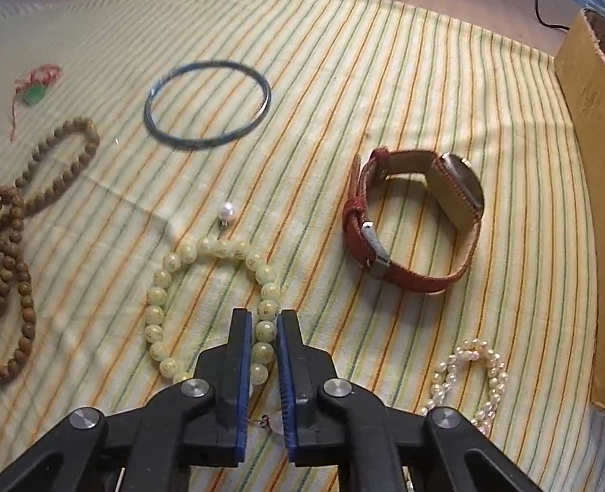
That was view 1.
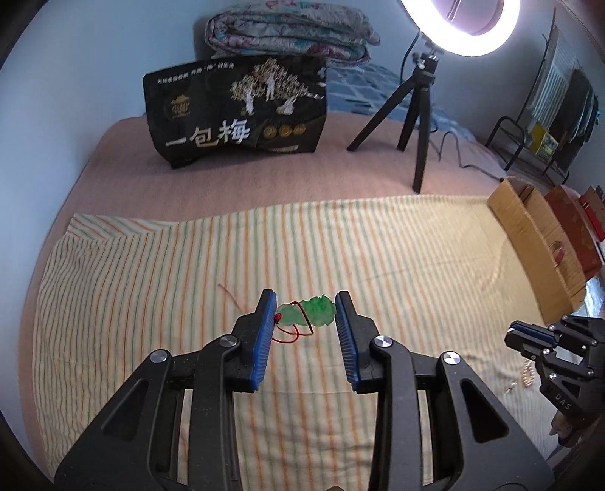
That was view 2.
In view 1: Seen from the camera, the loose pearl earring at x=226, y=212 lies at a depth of 14.6 centimetres.
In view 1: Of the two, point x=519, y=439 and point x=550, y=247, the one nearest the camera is point x=519, y=439.
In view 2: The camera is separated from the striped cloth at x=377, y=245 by 23.6 centimetres.
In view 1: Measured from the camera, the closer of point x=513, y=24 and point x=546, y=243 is point x=546, y=243.
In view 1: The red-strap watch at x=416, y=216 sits 14.9 centimetres from the camera.
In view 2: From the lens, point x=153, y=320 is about 15.9 centimetres away.
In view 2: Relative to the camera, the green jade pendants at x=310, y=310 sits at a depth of 11.3 centimetres.
